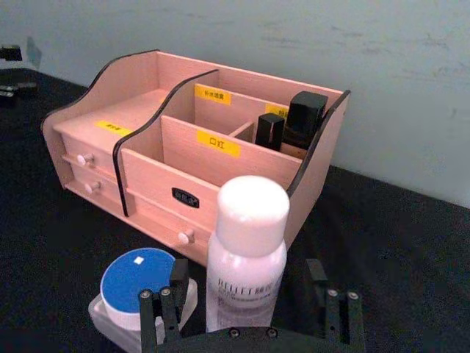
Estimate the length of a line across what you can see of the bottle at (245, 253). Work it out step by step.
Actual span ≈ 4.0 cm
Edges: (208, 252), (285, 256)
Apparent span = √((285 − 208)² + (256 − 252)²) = 77 px
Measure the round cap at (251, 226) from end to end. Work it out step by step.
Actual span ≈ 3.9 cm
Edges: (249, 256), (255, 175)
Apparent span = √((255 − 249)² + (256 − 175)²) = 81 px
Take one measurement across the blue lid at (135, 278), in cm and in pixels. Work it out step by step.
Actual span ≈ 5.1 cm
Edges: (108, 304), (164, 251)
Apparent span = √((164 − 108)² + (304 − 251)²) = 77 px
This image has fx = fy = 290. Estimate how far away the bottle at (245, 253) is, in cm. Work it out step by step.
Distance = focal length × actual span ÷ apparent span = 290 × 4.0 ÷ 77 = 15.1 cm
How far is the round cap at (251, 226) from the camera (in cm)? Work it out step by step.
Distance = focal length × actual span ÷ apparent span = 290 × 3.9 ÷ 81 = 14.0 cm
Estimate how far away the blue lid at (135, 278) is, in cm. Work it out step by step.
Distance = focal length × actual span ÷ apparent span = 290 × 5.1 ÷ 77 = 19.2 cm
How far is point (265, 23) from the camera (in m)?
0.408
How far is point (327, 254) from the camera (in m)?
0.297
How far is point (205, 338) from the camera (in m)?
0.101
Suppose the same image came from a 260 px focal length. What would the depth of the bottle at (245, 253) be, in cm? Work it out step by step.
Distance = focal length × actual span ÷ apparent span = 260 × 4.0 ÷ 77 = 13.5 cm
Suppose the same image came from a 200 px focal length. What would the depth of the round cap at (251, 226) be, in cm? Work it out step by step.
Distance = focal length × actual span ÷ apparent span = 200 × 3.9 ÷ 81 = 9.6 cm
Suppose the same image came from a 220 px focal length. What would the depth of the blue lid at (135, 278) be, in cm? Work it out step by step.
Distance = focal length × actual span ÷ apparent span = 220 × 5.1 ÷ 77 = 14.6 cm
